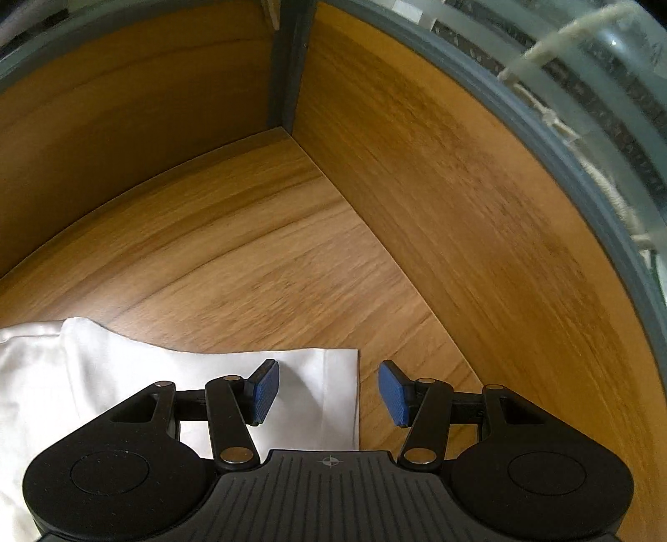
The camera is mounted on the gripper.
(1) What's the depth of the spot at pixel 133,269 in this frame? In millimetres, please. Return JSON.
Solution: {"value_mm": 163}
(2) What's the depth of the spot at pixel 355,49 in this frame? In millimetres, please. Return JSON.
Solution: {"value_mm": 136}
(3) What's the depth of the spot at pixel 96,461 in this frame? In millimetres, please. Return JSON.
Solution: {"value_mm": 45}
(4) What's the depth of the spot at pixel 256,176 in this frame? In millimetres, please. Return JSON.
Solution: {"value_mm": 206}
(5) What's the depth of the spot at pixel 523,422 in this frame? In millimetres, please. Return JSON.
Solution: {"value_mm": 71}
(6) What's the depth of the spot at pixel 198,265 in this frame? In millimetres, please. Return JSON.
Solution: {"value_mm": 173}
